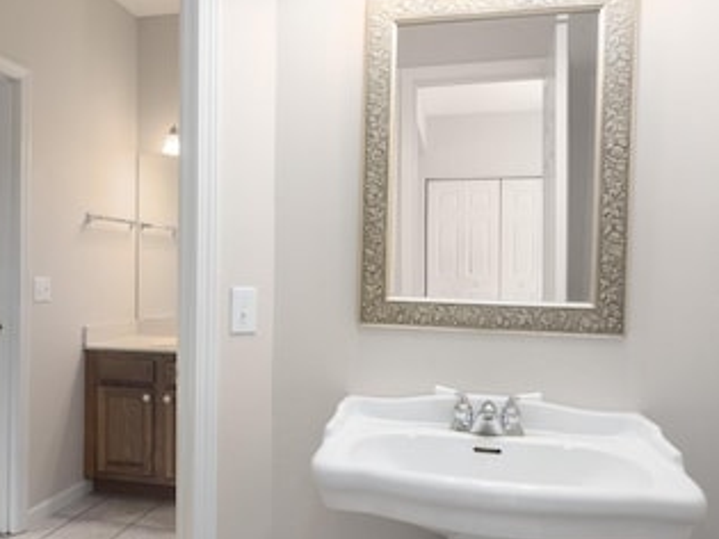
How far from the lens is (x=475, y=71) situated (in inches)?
63.5

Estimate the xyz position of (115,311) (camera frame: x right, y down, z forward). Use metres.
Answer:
(-1.49, 0.26, 3.51)

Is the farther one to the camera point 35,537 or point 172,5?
point 172,5

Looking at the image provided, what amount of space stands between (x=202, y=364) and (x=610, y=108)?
46.0 inches

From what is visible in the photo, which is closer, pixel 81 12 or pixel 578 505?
pixel 578 505

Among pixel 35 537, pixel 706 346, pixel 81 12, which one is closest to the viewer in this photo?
pixel 706 346

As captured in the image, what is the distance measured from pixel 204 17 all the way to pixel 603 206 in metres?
1.08

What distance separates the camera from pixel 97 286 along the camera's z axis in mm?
3326

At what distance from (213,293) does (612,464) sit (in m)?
0.99

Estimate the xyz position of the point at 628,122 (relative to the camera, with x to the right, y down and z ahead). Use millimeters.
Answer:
(621, -347, 1534)

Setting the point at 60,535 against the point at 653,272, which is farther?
the point at 60,535

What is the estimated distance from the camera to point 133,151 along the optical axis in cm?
370

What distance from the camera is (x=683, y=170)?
1.53 metres

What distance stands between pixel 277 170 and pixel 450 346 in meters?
0.66

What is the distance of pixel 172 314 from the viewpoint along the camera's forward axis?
3.83 m

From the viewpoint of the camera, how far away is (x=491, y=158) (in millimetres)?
1621

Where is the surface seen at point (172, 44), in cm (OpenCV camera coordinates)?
(-118, -139, 367)

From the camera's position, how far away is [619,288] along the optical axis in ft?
5.02

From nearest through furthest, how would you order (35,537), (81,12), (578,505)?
(578,505) < (35,537) < (81,12)

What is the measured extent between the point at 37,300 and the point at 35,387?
1.39 feet

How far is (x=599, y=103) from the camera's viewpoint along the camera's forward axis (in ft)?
5.07

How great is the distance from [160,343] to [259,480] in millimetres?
1929

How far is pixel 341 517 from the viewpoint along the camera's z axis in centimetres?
160
